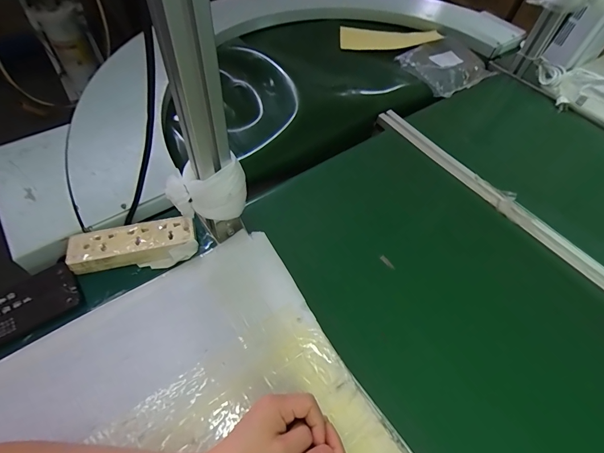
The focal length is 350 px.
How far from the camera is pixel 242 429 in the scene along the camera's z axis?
0.333m

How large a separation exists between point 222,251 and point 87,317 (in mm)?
192

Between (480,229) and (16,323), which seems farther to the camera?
(480,229)

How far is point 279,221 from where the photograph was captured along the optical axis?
0.628 metres

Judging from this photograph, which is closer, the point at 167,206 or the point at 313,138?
the point at 167,206

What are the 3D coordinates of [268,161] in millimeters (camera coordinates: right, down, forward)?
(-66, -130, 685)

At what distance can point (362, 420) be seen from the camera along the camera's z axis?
1.325 ft

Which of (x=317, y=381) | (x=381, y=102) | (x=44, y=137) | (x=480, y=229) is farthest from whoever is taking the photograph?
(x=381, y=102)

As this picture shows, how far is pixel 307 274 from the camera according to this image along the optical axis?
23.75 inches

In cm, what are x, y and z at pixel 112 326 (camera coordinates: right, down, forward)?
(-24.4, 12.9, 44.7)

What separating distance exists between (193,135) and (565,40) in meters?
1.017

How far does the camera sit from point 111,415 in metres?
0.393

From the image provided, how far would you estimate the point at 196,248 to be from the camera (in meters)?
0.517

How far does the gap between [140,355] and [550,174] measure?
0.973 meters

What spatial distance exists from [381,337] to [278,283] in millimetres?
207

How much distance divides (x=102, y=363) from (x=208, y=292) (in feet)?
0.484

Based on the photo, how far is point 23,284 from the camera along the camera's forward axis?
0.481 metres

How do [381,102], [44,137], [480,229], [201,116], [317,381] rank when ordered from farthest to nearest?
[381,102], [44,137], [480,229], [317,381], [201,116]

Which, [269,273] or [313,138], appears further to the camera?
[313,138]

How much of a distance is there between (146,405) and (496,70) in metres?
1.079

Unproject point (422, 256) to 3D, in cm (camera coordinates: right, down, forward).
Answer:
(19.2, 4.8, 55.2)

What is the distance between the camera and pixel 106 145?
60.3 cm

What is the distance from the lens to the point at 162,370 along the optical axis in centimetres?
42.1
